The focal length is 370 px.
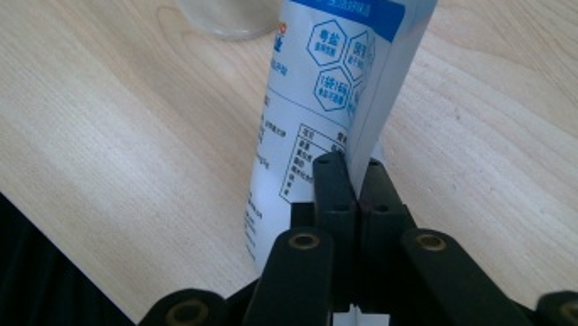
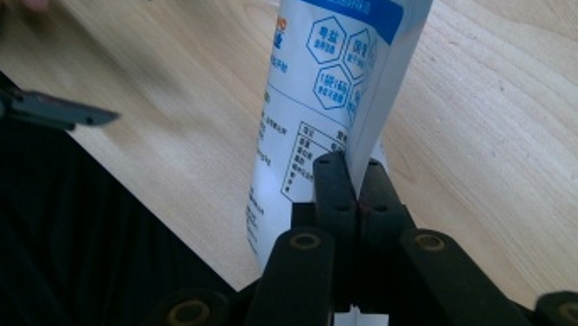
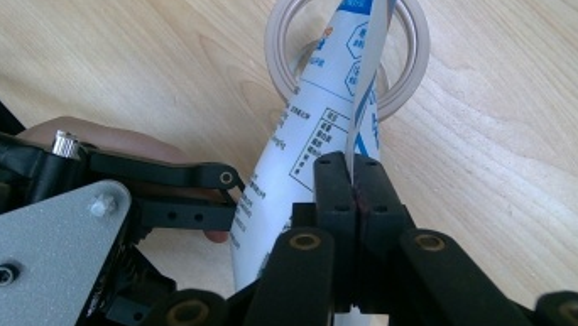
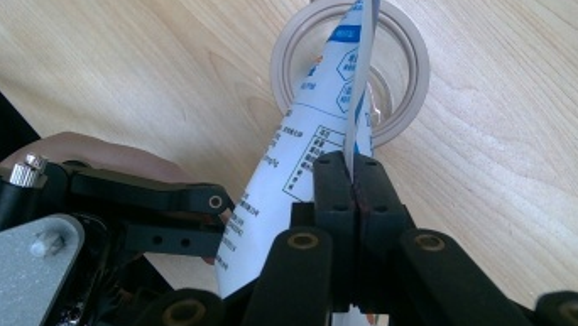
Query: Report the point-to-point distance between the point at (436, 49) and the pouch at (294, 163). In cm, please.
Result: 19.0 centimeters
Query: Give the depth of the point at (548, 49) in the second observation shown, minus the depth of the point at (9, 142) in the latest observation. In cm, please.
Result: -8.6 centimeters
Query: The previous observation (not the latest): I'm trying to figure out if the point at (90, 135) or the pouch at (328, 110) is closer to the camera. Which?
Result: The pouch at (328, 110)
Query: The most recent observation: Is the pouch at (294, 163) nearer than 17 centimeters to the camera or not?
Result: Yes
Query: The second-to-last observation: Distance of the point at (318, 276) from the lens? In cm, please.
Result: 6.3 centimeters
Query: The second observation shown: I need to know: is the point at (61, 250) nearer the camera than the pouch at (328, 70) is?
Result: No
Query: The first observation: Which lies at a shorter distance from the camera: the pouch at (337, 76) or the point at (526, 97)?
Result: The pouch at (337, 76)
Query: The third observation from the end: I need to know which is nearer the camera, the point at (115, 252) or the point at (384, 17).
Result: The point at (384, 17)
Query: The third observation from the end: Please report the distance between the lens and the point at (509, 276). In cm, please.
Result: 23.0 centimeters
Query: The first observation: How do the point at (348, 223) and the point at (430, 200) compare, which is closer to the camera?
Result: The point at (348, 223)
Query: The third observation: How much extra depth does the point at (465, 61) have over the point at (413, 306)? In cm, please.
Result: 19.5 centimeters
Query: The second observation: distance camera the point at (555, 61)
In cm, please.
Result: 22.1 centimeters
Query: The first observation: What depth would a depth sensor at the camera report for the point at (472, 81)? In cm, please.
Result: 21.3 centimeters
